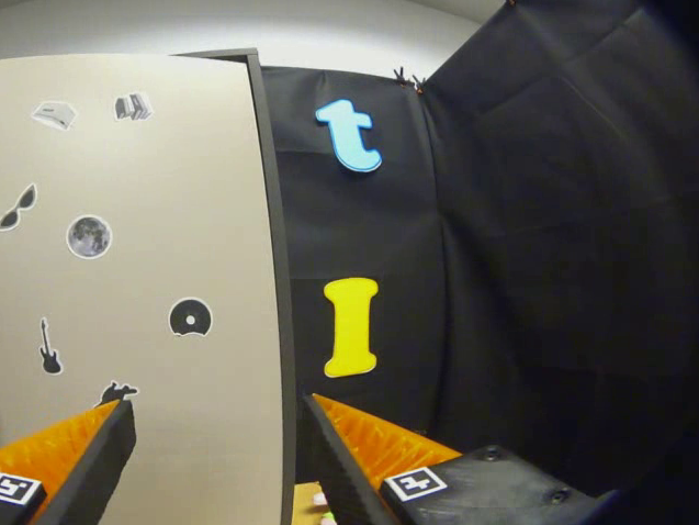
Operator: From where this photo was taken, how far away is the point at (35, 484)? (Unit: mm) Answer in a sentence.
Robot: The point at (35, 484) is at a depth of 46mm.
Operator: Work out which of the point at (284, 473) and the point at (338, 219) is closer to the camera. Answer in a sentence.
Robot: In the comparison between the point at (284, 473) and the point at (338, 219), the closer to the camera is the point at (284, 473).
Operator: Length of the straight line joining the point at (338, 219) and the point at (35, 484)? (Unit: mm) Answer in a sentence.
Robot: The Euclidean distance from the point at (338, 219) to the point at (35, 484) measures 929mm.
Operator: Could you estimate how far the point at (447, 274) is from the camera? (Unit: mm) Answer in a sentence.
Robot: The estimated depth of the point at (447, 274) from the camera is 1094mm.
